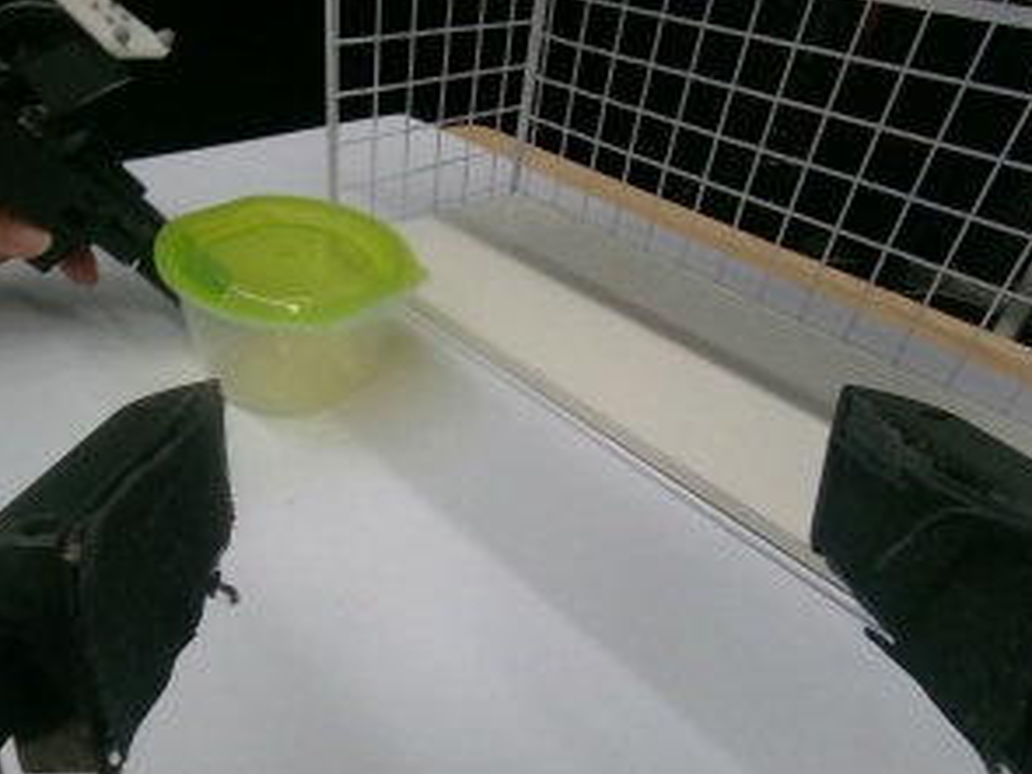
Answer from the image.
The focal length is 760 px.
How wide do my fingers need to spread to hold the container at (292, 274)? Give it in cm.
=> 10.2 centimetres
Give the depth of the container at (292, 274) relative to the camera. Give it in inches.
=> 14.4 inches
